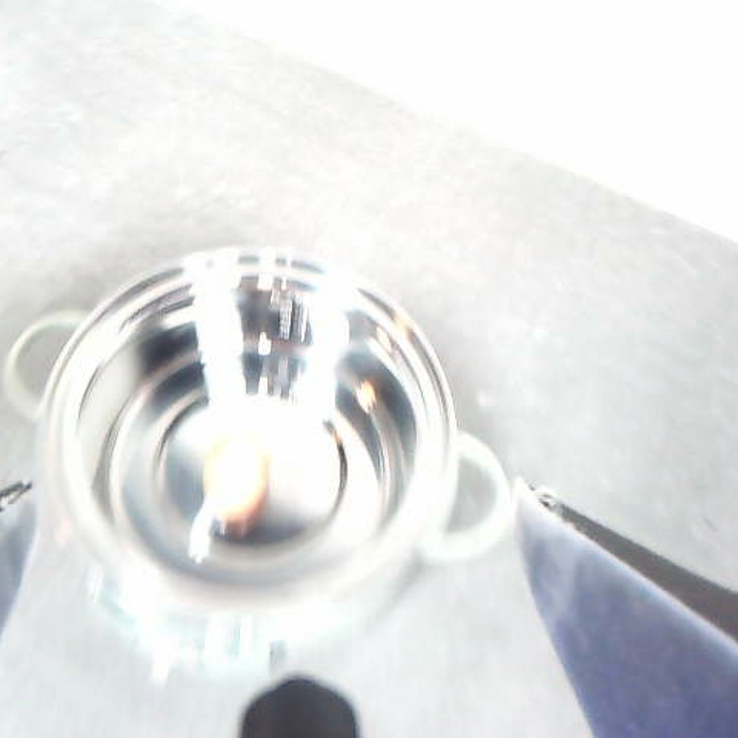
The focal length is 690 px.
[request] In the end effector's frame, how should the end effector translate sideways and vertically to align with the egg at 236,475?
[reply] left by 39 mm and down by 184 mm
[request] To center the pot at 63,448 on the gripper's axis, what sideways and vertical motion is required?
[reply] left by 128 mm and down by 113 mm
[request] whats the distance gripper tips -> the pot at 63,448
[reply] 291 mm
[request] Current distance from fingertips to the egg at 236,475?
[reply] 376 mm
